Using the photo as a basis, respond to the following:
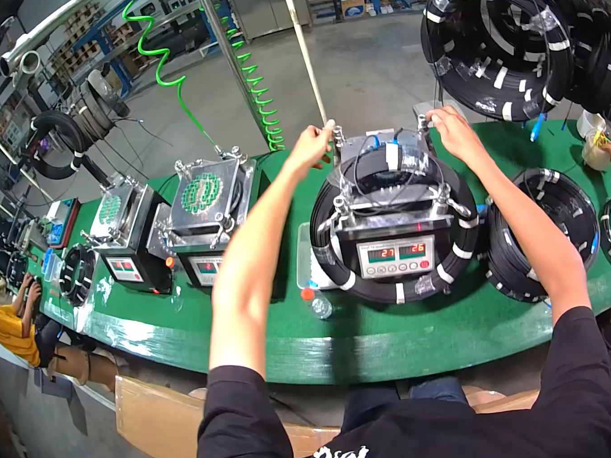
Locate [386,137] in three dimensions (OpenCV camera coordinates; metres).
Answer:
(0.160, -0.182, 0.514)

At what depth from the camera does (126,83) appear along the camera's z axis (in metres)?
4.84

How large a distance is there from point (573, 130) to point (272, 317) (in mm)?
1259

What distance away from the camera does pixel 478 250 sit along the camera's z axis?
1.884ft

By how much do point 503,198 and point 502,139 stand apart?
0.54 metres

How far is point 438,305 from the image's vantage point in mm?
582

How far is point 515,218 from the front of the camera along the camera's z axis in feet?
1.09

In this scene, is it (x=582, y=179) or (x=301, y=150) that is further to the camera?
(x=582, y=179)

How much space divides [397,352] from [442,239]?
0.927 ft

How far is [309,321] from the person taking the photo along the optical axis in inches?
26.43

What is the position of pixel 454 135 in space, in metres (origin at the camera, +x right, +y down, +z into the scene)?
(0.261, -0.162, 0.415)

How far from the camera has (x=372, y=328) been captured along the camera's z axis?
2.024 ft

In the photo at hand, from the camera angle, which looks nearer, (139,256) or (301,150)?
(301,150)

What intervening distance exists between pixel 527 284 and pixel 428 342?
25.8 centimetres

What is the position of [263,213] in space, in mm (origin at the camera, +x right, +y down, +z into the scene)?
(-60, -21, 388)

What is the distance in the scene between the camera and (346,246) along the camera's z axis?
546mm

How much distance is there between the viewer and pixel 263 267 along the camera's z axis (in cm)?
36.1

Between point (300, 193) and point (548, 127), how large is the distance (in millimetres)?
951

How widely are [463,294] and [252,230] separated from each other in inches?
19.96

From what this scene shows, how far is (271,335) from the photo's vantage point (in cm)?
67.7

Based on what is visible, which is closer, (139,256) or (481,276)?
(481,276)
